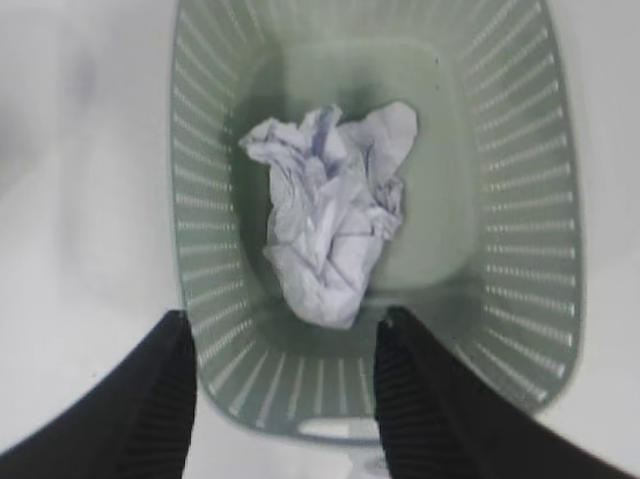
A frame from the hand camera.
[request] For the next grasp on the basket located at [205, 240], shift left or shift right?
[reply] Easy: left.
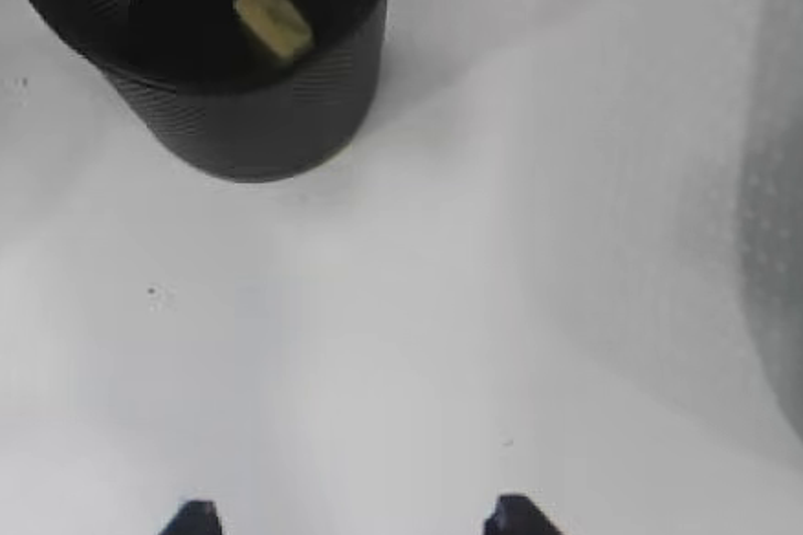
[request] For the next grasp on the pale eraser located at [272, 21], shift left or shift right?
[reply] Easy: left.
